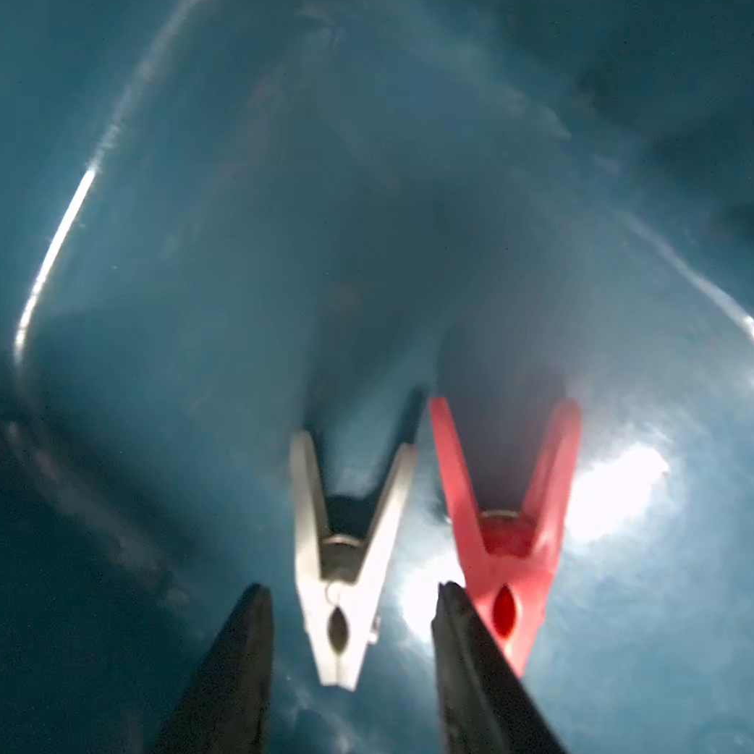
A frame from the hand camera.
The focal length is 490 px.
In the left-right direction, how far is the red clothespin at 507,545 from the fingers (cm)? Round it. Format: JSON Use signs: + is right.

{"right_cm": 3}

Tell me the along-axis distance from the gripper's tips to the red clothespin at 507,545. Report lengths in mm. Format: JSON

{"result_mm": 7}

